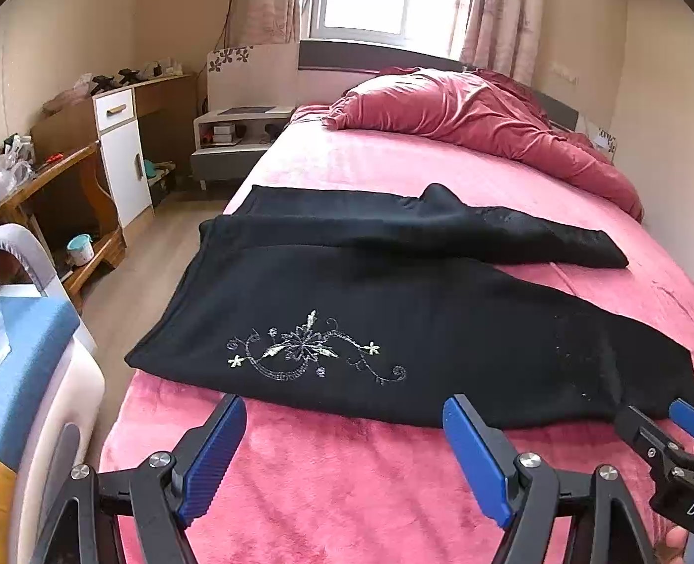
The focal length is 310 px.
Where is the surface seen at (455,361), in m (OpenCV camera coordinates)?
(0.105, 0.075, 0.274)

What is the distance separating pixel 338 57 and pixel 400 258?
1.60m

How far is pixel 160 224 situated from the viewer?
4.316 feet

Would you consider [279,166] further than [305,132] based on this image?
No

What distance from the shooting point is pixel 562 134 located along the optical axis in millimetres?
1385

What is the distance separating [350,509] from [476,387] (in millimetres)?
158

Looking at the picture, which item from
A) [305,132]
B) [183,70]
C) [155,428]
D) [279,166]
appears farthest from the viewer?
[183,70]

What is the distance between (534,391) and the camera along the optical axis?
25.3cm

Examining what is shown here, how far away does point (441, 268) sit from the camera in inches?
14.47

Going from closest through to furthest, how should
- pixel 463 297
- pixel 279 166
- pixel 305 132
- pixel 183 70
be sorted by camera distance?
1. pixel 463 297
2. pixel 279 166
3. pixel 305 132
4. pixel 183 70

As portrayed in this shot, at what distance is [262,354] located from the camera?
261mm

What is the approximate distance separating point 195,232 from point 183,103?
0.98m

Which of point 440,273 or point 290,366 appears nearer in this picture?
point 290,366

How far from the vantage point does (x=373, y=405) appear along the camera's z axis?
237 millimetres

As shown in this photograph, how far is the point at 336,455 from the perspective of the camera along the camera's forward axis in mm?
211

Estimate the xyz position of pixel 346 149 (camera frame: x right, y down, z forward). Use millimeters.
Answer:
(0, -356, 764)

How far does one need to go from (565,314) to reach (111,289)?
4.463 ft

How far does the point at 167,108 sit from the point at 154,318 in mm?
1461

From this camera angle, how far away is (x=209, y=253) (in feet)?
1.19

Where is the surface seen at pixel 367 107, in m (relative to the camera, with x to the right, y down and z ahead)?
(0.075, -0.619, 0.954)

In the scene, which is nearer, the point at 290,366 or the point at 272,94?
the point at 290,366

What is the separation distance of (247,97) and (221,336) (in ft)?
5.76

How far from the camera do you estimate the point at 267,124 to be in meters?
1.55
